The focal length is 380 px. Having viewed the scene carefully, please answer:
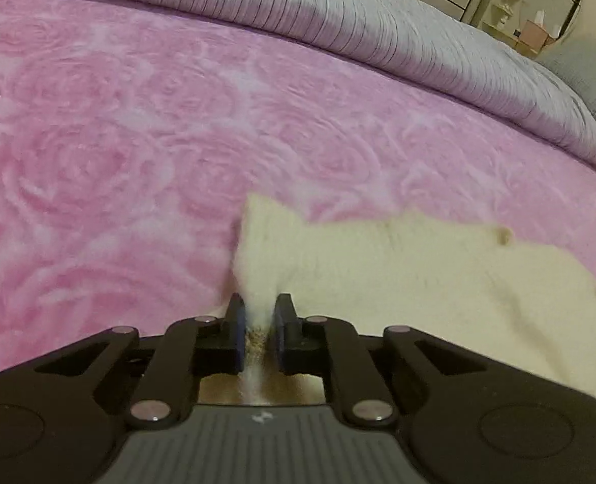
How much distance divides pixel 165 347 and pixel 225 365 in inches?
0.77

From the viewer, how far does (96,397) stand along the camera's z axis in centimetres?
6.3

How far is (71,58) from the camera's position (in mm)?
292

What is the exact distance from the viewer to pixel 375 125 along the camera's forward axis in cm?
42.9

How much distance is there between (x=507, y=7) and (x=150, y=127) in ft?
6.764

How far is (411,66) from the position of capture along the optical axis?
63.2cm

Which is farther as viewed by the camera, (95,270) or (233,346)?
(95,270)

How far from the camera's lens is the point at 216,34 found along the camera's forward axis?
46.4 cm

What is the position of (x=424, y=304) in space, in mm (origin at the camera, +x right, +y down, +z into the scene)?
(73, 37, 210)

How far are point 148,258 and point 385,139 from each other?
0.311m

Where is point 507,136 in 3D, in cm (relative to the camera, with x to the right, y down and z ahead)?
(45.5, -21.6, 70.3)

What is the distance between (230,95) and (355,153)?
13.5cm

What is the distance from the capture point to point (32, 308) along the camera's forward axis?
0.137 metres

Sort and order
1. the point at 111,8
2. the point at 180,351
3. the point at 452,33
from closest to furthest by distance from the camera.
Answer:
the point at 180,351
the point at 111,8
the point at 452,33

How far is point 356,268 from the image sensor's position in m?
0.211

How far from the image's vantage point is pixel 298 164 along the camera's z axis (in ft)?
0.996

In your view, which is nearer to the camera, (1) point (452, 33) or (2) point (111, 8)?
(2) point (111, 8)
